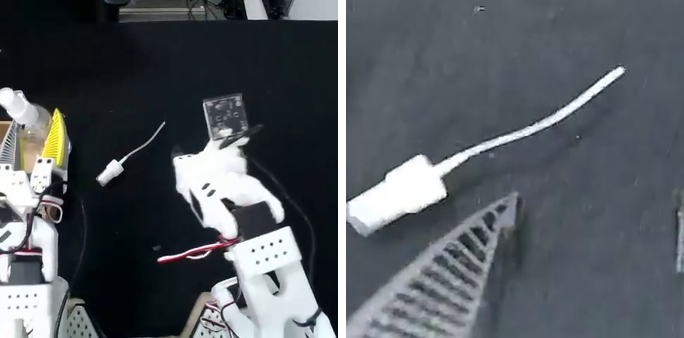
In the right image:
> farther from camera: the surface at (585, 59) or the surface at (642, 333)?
surface at (585, 59)
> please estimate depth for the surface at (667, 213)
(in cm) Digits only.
25.7
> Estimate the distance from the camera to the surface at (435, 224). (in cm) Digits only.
28.2
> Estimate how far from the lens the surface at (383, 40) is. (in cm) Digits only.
32.6
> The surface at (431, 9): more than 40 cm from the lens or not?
no
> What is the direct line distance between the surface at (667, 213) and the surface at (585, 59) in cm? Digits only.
9.6
